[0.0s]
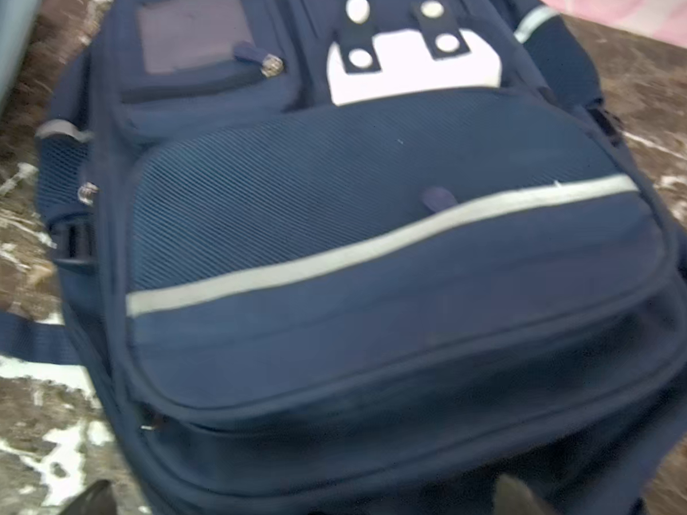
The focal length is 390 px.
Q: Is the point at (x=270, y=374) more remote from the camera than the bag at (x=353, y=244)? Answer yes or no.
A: No.
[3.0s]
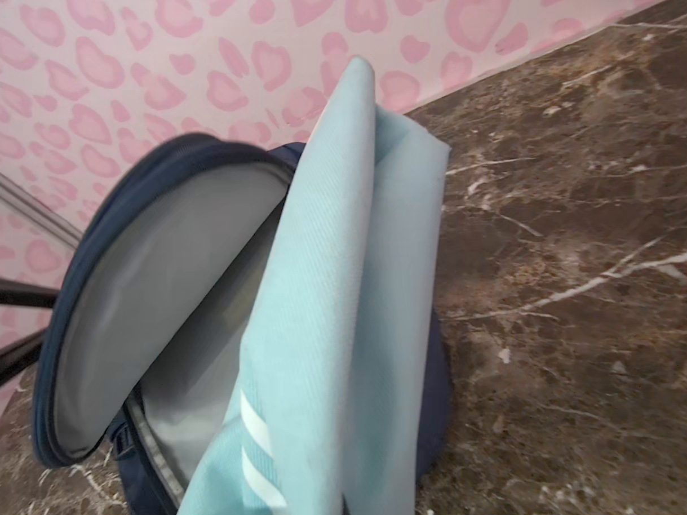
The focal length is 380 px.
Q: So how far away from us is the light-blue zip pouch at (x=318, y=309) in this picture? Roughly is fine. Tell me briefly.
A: About 91 millimetres from the camera.
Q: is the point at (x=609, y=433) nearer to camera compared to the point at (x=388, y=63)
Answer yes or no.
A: Yes.
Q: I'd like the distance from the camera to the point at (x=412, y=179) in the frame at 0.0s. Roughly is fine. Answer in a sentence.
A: The camera is 200 millimetres from the point at (x=412, y=179) in the frame at 0.0s.
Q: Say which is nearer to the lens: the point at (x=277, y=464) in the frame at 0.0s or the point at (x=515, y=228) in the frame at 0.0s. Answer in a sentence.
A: The nearer one is the point at (x=277, y=464) in the frame at 0.0s.
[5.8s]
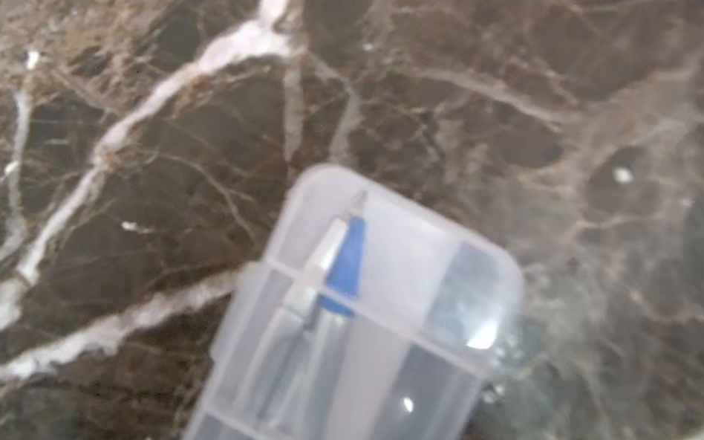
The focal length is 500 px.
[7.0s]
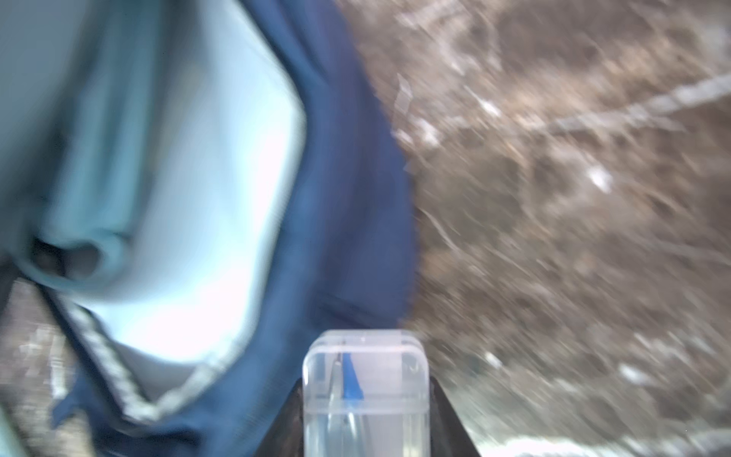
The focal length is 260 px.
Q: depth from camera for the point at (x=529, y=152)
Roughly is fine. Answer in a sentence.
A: I'd say 167 millimetres.
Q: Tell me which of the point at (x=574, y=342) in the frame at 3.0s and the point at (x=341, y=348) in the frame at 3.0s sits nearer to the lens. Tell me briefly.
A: The point at (x=341, y=348) in the frame at 3.0s.
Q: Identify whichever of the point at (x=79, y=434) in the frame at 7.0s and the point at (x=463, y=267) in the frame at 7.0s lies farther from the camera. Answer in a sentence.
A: I'd go with the point at (x=79, y=434) in the frame at 7.0s.
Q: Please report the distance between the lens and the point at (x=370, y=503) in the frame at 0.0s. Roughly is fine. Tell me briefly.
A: 168 millimetres or so.
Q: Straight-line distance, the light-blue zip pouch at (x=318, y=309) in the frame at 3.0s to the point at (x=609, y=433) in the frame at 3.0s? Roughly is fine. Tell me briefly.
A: Close to 248 millimetres.
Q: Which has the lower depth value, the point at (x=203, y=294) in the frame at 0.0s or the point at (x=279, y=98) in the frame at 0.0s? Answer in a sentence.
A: The closer one is the point at (x=203, y=294) in the frame at 0.0s.
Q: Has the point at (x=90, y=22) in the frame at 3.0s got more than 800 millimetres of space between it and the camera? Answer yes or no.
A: No.
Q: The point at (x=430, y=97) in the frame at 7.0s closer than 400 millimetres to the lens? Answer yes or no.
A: Yes.
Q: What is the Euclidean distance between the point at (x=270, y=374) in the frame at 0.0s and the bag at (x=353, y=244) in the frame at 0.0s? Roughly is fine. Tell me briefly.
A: Approximately 65 millimetres.
